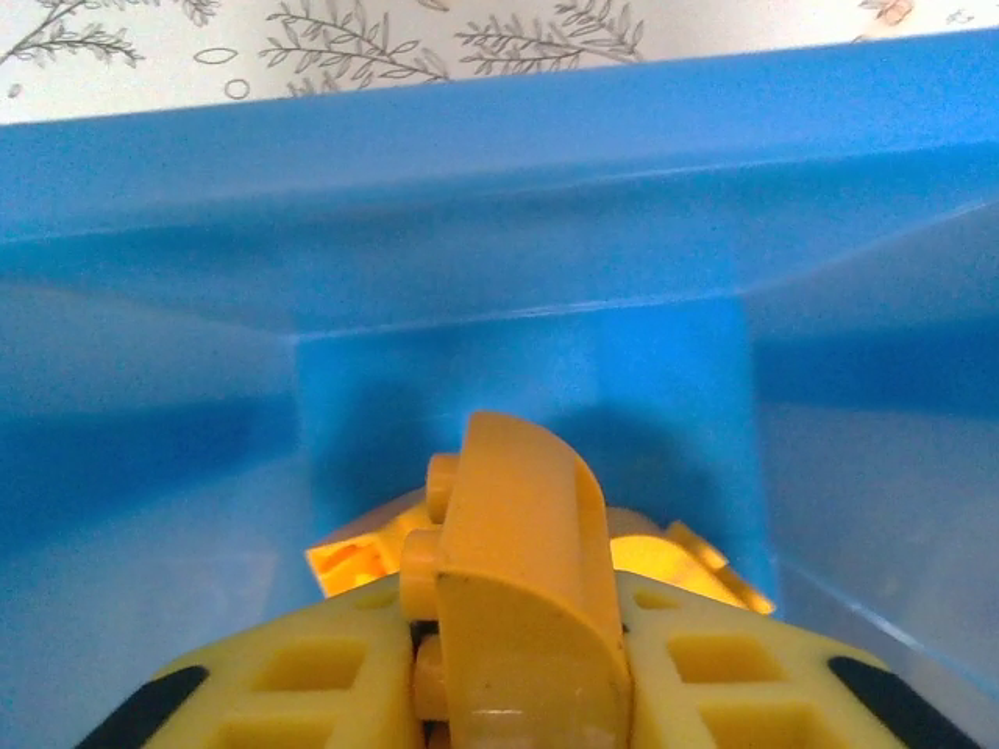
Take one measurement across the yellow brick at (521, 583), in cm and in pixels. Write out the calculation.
Physical size ≈ 2.4 cm
Edge pixels: (403, 602), (612, 570)
Size in the image = √((612 − 403)² + (602 − 570)²) = 211 px
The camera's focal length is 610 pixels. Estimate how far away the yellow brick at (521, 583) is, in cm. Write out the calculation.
Depth = focal length × physical size ÷ size in the image = 610 × 2.4 ÷ 211 = 6.9 cm
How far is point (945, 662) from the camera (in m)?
0.110
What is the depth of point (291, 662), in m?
0.069
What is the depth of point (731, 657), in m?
0.070
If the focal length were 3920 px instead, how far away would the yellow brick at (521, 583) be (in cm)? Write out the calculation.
Depth = focal length × physical size ÷ size in the image = 3920 × 2.4 ÷ 211 = 44.6 cm
